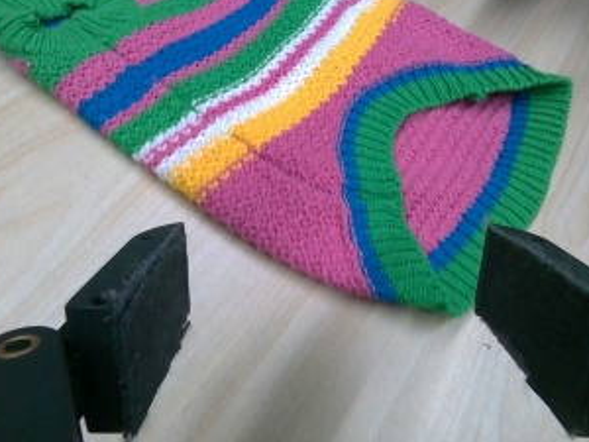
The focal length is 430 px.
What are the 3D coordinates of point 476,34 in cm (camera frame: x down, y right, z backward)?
(-10.3, 10.1, -23.5)

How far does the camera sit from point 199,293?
0.463ft

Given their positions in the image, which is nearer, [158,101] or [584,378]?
[584,378]

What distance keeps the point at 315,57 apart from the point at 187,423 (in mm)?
155

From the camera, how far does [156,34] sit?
18.5cm

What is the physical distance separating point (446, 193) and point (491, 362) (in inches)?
2.53

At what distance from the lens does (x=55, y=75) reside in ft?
0.549

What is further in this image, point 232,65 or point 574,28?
point 574,28

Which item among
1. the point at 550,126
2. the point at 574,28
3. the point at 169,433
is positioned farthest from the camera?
the point at 574,28

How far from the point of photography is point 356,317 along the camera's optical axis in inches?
5.68

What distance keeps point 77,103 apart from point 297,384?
0.438 feet

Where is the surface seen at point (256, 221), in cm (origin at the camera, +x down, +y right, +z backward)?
(0.0, -1.3, -14.8)

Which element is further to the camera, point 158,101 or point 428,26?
point 428,26

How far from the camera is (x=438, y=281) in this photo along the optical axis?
14.3cm

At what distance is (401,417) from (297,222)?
70mm

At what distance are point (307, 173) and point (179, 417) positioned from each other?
90 mm

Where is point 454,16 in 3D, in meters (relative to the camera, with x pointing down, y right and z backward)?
(-0.116, 0.091, -0.241)

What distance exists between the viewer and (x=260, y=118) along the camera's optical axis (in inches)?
6.76

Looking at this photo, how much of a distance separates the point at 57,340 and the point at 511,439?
132 millimetres

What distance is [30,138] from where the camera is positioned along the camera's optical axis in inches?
6.41

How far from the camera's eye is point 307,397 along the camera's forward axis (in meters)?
0.129

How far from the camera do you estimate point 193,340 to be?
133 millimetres

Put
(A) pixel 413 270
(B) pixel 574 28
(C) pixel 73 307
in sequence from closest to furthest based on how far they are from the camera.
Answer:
(C) pixel 73 307
(A) pixel 413 270
(B) pixel 574 28
